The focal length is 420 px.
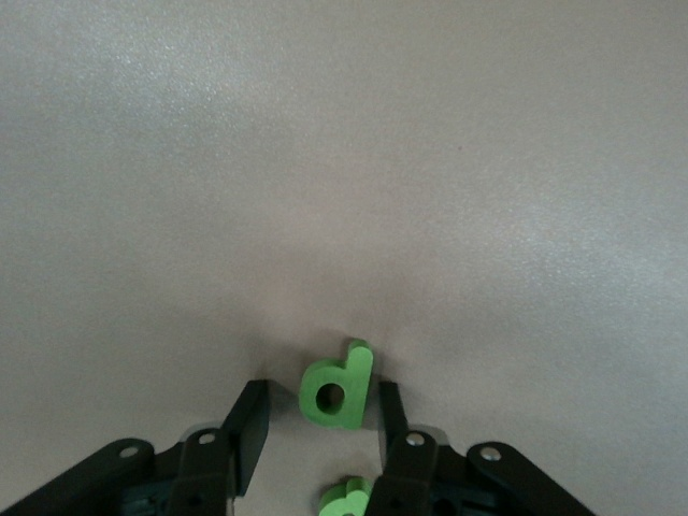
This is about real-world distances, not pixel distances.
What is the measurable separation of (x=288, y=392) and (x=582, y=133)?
138mm

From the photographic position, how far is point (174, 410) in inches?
6.18

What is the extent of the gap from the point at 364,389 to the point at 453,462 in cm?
4.0

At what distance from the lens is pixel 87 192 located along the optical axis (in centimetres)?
14.5

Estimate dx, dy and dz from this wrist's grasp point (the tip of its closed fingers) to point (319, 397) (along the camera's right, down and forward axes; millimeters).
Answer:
(0, -13, -12)

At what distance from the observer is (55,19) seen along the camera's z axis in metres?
0.136

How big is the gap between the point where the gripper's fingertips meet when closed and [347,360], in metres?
0.036

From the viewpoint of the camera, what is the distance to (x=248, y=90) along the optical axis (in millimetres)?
139

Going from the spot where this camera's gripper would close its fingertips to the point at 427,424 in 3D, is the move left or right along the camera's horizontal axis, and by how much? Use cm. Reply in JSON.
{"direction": "right", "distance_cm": 4.0}

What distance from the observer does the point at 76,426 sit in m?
0.159

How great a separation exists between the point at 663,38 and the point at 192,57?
0.506 ft

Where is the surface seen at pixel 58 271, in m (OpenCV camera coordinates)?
(-0.104, 0.003, 0.149)

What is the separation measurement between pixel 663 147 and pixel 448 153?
7.3 cm

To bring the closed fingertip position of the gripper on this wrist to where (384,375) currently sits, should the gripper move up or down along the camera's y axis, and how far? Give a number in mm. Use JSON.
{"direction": "up", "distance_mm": 21}

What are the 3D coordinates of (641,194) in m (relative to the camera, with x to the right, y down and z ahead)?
(0.101, -0.024, 0.142)

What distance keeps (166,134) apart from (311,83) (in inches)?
2.07

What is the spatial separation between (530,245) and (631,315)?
0.150 feet

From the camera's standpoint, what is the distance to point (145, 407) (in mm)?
157

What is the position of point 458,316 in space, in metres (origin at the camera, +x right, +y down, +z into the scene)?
(0.040, 0.019, 0.150)

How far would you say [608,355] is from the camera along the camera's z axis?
0.151 metres

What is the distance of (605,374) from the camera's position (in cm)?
15.3

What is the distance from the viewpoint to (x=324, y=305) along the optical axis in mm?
150
